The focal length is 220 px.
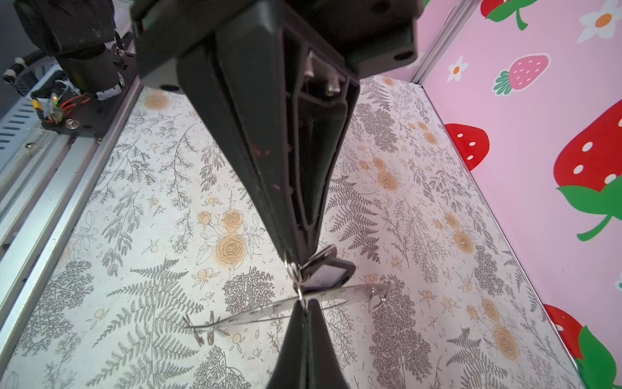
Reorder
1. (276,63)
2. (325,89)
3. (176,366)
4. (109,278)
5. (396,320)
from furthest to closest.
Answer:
(396,320)
(109,278)
(176,366)
(325,89)
(276,63)

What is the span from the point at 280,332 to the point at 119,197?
267mm

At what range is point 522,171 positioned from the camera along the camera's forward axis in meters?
0.453

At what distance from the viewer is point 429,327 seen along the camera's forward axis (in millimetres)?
309

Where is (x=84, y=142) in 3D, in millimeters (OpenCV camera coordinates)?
(-325, -63, 316)

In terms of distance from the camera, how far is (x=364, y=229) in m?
0.365

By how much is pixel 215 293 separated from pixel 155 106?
1.056 ft

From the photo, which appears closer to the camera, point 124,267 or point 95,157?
point 124,267

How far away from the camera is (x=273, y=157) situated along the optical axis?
7.0cm

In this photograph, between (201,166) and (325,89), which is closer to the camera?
(325,89)

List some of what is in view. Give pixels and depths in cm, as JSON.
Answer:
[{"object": "tag", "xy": [331, 273], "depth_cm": 10.5}]

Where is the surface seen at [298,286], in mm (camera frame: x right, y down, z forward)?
(-4, 42, 99)

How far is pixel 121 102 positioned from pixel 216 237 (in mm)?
281

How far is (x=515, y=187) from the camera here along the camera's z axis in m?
0.463

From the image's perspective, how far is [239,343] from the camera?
0.245 metres

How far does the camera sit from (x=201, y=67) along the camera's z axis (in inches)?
2.67

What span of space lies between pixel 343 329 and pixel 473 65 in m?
0.675

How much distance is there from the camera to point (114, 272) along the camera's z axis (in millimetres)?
249
